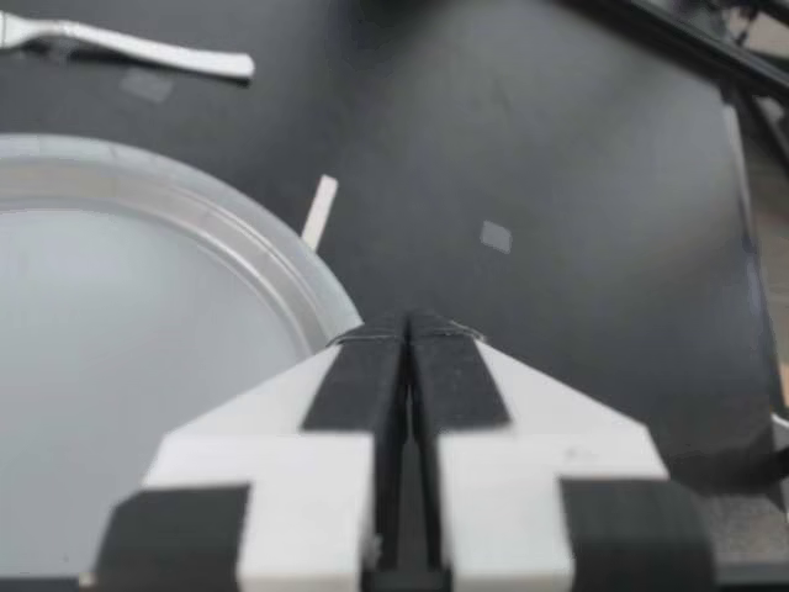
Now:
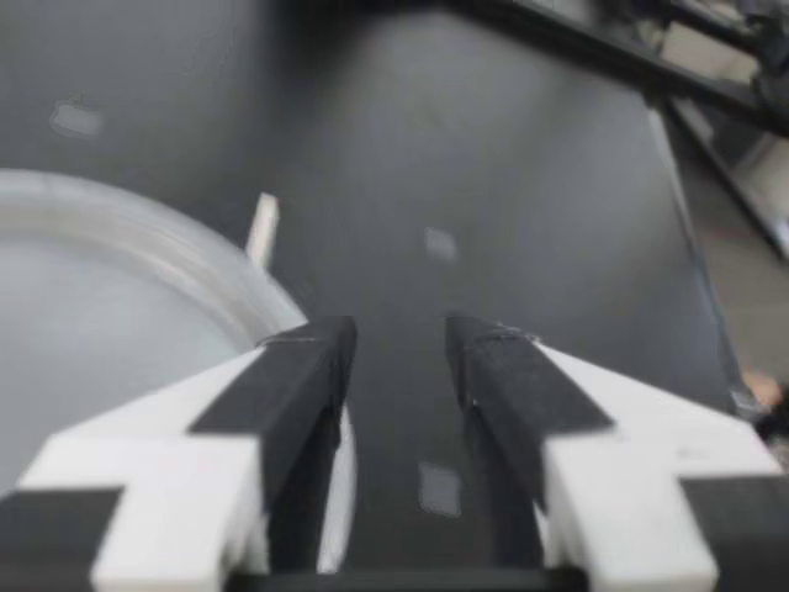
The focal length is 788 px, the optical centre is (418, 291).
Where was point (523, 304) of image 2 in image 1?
[573, 308]
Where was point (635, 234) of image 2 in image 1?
[695, 242]
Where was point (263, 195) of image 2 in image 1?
[324, 178]
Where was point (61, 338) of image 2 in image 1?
[117, 313]
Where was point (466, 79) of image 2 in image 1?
[538, 63]
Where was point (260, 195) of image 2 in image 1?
[321, 178]
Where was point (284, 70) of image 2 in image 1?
[354, 43]
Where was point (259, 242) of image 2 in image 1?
[316, 227]
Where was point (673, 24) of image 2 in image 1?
[760, 14]
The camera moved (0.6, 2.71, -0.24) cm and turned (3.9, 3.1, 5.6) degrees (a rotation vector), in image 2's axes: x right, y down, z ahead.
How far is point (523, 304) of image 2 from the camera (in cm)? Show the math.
Match in image 1: (573, 308)
Lens distortion: small
Corrected for the turn = (573, 308) rotated by (-3.9, -3.1, -5.6) degrees = (533, 348)
Shift in y = 348 - 304 = 44 px
Pixels from centre = 348 - 291 = 57 px
Depth = (focal length * move down - pixels from centre * move ahead) / shift = (788 * 2.71 - 57 * (-0.24)) / 44 = (2135.48 - (-13.68)) / 44 = 2149.16 / 44 = 48.8 cm
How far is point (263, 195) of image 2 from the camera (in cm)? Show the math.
Match in image 1: (324, 178)
Lens distortion: small
Corrected for the turn = (324, 178) rotated by (-3.9, -3.1, -5.6) degrees = (273, 243)
Shift in y = 243 - 195 = 48 px
Pixels from centre = 243 - 291 = -48 px
Depth = (focal length * move down - pixels from centre * move ahead) / shift = (788 * 2.71 - (-48) * (-0.24)) / 48 = (2135.48 - 11.52) / 48 = 2123.96 / 48 = 44.2 cm
